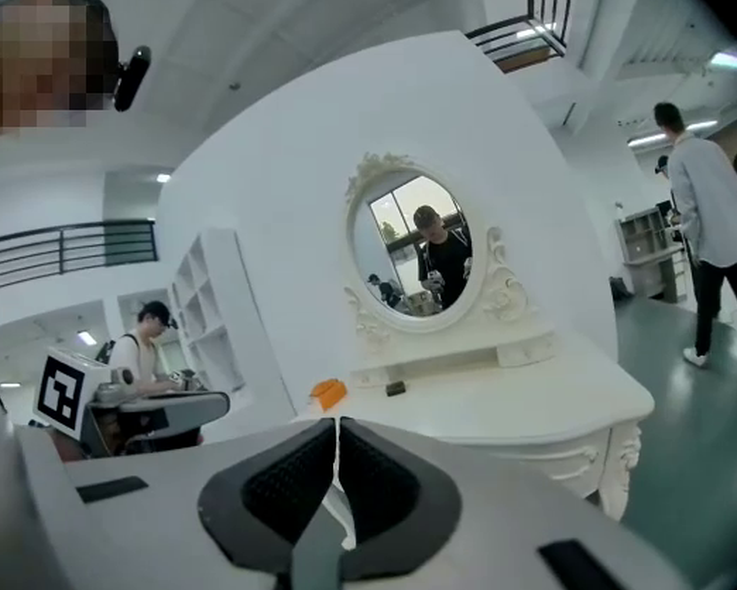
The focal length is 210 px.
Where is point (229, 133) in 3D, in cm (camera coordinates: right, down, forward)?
(-95.9, -120.2, 114.1)

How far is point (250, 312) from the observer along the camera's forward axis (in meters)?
1.207

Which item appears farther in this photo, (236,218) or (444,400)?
(236,218)

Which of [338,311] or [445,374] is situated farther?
[338,311]

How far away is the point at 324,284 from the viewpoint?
99.2 cm

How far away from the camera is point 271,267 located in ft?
3.706

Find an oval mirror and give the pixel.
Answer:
(417, 254)

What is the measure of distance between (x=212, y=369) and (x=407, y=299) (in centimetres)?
157.0

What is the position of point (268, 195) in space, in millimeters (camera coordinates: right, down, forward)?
(-544, -571, 1059)

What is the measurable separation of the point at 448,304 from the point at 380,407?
1.423 feet

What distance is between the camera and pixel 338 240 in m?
0.923

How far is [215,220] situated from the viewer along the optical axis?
1.322 m

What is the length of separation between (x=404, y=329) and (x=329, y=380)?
36.8 cm

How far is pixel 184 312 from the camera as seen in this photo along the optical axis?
130.1 cm

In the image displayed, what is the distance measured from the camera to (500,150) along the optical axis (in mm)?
616

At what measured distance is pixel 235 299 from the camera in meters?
1.148

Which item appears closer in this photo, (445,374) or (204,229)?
(445,374)

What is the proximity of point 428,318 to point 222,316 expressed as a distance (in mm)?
1118
